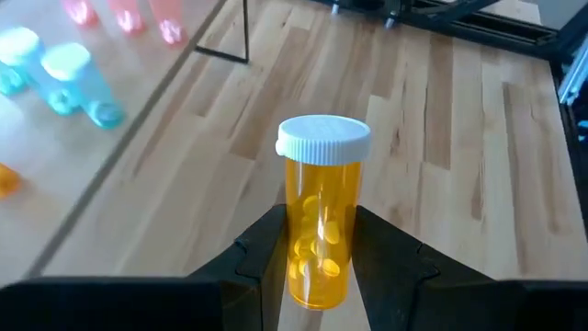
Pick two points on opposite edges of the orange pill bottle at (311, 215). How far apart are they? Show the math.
Actual size ~ 6.5 cm
Endpoints: (298, 302), (327, 114)
Size in pixels = sqrt((327 - 298)**2 + (302 - 114)**2) = 190 px
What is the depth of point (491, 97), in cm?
49.6
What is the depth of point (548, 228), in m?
0.389
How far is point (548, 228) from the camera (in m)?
0.389
